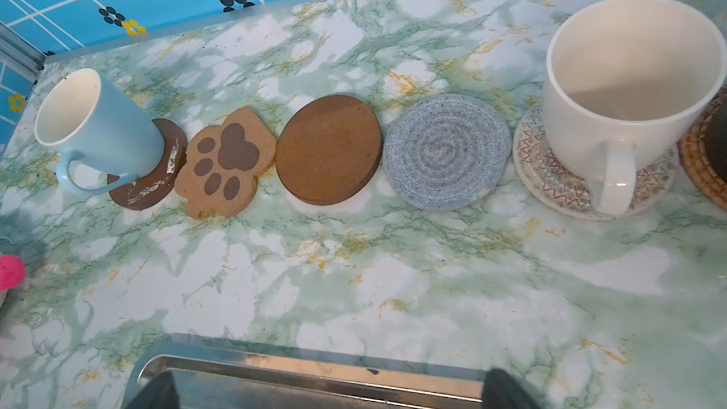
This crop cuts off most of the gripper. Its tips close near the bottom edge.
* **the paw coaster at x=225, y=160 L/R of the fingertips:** left
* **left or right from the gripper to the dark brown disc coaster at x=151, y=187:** left
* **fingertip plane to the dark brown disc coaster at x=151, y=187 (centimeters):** 34.0
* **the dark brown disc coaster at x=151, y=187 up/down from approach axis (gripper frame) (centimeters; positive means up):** -14.2
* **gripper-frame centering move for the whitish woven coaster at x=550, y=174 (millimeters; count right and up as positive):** (177, -59)
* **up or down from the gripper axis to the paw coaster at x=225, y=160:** down
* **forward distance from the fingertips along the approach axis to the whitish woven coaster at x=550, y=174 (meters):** 0.216
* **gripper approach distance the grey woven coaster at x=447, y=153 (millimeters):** 256
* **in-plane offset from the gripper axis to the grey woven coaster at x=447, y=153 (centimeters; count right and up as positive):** (10.9, -6.1)
